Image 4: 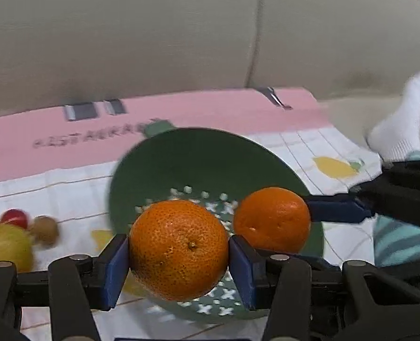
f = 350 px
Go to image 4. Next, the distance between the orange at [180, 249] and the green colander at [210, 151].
0.244 meters
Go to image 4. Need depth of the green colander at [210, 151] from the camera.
0.364 meters
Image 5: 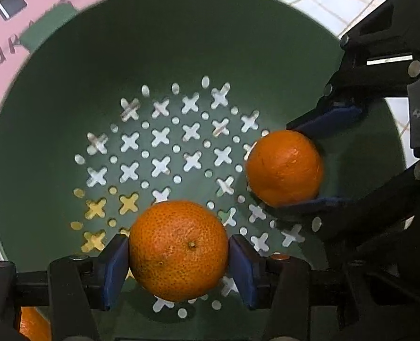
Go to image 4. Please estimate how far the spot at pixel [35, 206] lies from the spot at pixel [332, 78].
0.608 meters
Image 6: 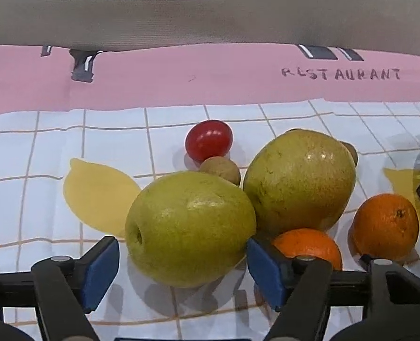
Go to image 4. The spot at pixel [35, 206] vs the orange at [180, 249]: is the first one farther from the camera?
yes
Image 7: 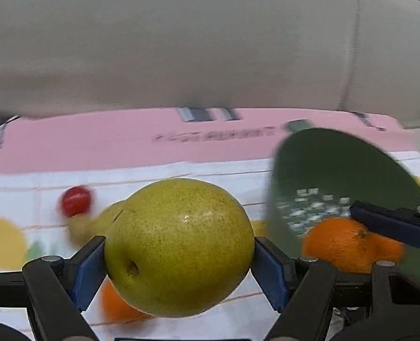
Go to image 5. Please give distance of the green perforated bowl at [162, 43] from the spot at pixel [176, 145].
0.067 meters
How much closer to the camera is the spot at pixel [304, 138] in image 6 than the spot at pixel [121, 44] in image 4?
0.266 meters
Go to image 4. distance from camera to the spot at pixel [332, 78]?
0.685 meters
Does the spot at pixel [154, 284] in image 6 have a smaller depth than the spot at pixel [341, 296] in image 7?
no
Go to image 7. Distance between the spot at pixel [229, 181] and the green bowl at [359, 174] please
0.150 meters
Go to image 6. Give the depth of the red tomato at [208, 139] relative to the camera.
0.231 meters
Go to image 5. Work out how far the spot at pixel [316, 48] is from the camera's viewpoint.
0.185 meters
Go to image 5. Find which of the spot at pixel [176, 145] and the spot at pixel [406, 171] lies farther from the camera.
the spot at pixel [176, 145]
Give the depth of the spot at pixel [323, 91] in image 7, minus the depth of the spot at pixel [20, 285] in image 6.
0.491 meters
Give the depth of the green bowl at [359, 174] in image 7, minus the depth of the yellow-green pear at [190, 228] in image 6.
0.225 meters
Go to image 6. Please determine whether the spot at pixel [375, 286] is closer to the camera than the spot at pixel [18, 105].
yes
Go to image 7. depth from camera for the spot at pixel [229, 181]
0.390 meters
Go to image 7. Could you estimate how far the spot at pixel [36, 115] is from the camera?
0.425 meters
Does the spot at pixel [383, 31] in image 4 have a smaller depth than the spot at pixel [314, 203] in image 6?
no
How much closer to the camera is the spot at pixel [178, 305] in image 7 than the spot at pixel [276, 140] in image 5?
0.082 meters
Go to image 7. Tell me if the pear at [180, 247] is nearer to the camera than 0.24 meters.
yes
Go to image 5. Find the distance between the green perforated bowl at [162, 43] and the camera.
0.201 meters
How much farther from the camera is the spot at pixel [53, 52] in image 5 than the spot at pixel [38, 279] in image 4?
0.062 meters
